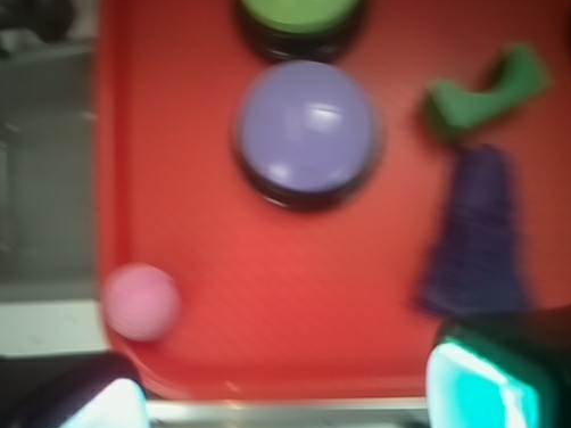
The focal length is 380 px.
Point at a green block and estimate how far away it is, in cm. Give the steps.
Location: (454, 109)
Edges: (426, 120), (539, 59)
Size in the image = √((539 - 426)² + (120 - 59)²) = 128 px
Physical size ≈ 7.0 cm
Depth = focal length × physical size / size in the image = 380 × 7.0 / 128 = 20.8 cm
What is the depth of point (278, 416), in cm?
22.5
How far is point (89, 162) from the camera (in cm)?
24.6
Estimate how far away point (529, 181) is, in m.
0.223
